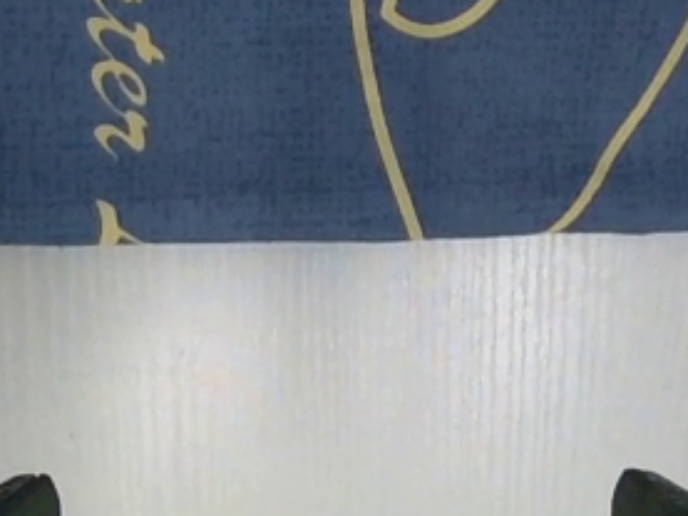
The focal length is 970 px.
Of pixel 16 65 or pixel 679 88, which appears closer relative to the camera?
pixel 16 65

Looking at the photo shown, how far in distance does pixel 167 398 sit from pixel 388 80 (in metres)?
0.111

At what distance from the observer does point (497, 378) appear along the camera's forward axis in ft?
1.000

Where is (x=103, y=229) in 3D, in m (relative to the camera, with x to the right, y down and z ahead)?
(-0.065, -0.007, 0.263)

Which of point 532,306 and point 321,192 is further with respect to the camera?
point 532,306

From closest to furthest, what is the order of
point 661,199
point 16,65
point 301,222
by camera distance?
point 16,65 < point 301,222 < point 661,199

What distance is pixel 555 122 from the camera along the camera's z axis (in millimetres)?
289

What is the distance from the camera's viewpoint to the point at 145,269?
0.275 metres

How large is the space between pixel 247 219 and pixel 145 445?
7.5 cm

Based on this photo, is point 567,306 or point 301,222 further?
point 567,306

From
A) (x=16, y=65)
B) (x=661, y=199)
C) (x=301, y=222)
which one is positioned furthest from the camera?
(x=661, y=199)

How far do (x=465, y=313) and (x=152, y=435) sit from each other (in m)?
0.102

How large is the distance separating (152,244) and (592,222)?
0.130 meters

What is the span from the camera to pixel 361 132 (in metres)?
0.277

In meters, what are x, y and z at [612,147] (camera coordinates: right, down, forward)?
(0.079, -0.032, 0.293)

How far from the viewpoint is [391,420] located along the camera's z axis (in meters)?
0.300

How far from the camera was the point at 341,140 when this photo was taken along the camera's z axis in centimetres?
27.6

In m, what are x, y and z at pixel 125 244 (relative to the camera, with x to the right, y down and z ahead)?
(-0.061, -0.003, 0.272)

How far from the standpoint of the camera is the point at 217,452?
29.0 centimetres

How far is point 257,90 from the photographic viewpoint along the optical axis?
0.270 metres

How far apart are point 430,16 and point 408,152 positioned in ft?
0.122

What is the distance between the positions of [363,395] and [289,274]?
0.149 ft

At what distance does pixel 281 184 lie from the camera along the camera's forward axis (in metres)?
0.274
